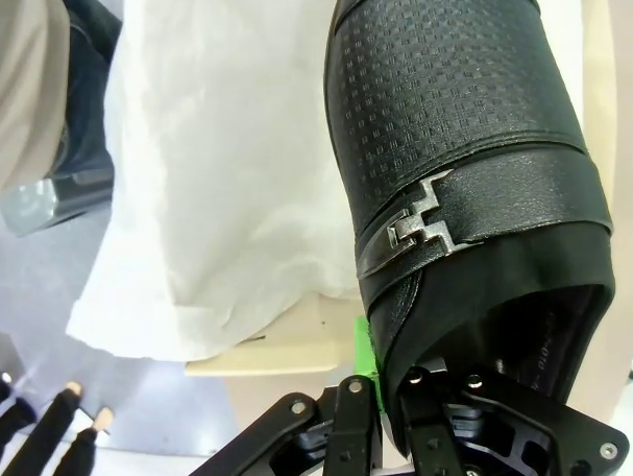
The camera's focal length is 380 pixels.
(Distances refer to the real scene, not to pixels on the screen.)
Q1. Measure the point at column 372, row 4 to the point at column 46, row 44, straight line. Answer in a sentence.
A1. distance from the point at column 372, row 4 to the point at column 46, row 44 is roughly 400 millimetres

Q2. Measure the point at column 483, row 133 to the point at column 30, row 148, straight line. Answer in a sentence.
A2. distance from the point at column 483, row 133 to the point at column 30, row 148 is roughly 457 millimetres

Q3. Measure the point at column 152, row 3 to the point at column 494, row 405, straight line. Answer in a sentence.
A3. distance from the point at column 152, row 3 to the point at column 494, row 405 is roughly 263 millimetres

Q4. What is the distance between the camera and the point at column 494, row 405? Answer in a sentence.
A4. The camera sees the point at column 494, row 405 at a depth of 89 millimetres.

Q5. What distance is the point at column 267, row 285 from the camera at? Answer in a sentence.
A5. The distance from the camera to the point at column 267, row 285 is 321 millimetres.

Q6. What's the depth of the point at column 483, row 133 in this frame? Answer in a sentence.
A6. The distance between the camera and the point at column 483, row 133 comes out to 97 millimetres.

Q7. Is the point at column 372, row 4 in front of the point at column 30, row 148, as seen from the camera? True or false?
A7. true

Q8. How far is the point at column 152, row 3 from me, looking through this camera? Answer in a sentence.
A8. The distance between the lens and the point at column 152, row 3 is 188 millimetres.

